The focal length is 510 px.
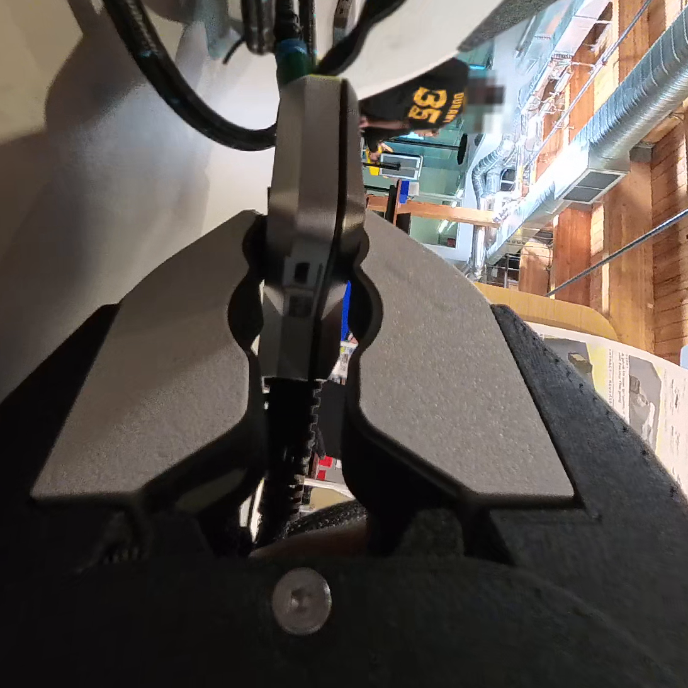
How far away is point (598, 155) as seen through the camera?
4.086 metres

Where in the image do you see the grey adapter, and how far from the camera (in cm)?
[312,170], 9.3 cm

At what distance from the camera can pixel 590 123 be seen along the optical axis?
4189 millimetres

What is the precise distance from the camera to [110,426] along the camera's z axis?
7.3 cm

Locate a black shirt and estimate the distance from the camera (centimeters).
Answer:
(427,104), 25.4 centimeters

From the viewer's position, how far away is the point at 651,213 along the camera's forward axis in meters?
4.791

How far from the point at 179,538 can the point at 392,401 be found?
0.034 m

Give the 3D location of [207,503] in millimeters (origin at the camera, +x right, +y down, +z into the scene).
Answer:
(-19, 21, 75)

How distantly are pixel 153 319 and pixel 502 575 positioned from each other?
0.215 feet

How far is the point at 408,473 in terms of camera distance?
7.2 centimetres

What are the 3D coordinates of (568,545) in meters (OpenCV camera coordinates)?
(0.025, 0.022, 0.065)

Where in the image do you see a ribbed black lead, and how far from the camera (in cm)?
(289, 451), 12.4 cm

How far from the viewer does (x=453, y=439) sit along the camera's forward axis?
0.075 meters

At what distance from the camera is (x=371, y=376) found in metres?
0.082

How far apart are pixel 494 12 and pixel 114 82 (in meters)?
0.095

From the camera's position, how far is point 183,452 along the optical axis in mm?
71
